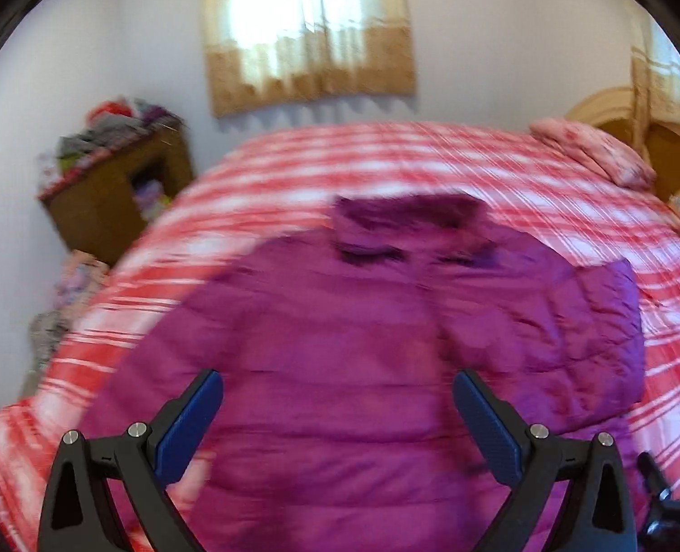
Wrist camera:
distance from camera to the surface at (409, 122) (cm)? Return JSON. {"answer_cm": 110.8}
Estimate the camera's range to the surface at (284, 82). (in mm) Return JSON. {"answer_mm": 1585}
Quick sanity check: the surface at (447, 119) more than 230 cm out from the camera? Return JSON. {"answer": false}
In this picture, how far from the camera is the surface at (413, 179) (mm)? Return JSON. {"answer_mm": 551}
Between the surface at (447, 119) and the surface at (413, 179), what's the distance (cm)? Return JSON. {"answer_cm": 170.0}
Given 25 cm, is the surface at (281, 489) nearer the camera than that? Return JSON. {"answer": true}
